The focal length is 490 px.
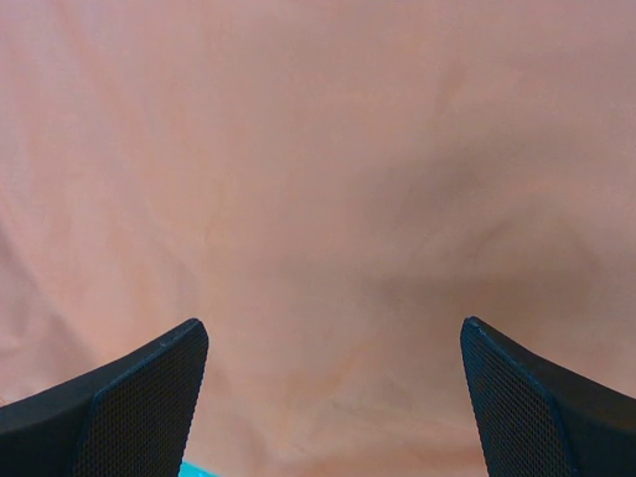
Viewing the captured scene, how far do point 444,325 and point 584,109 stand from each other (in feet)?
0.327

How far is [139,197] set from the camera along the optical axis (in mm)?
270

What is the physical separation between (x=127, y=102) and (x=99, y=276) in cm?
10.2

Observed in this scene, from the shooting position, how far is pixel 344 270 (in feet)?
0.729

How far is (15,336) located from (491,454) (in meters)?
0.335

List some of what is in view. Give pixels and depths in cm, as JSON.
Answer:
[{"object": "orange cloth", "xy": [347, 150], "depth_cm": 21.3}]

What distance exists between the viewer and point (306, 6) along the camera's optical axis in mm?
212

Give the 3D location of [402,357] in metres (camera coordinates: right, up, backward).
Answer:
(0.038, -0.054, -0.216)

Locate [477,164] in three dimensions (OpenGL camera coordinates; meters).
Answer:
(0.063, 0.029, -0.190)

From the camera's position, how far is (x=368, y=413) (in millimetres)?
228

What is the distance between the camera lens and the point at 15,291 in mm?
331

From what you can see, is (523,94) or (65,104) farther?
(65,104)

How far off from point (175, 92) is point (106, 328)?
14.8 cm

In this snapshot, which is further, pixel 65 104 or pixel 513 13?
pixel 65 104

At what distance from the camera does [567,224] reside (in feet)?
0.584

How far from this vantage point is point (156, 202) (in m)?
0.265

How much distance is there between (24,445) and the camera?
7.0 centimetres

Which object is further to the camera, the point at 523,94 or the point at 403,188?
the point at 403,188
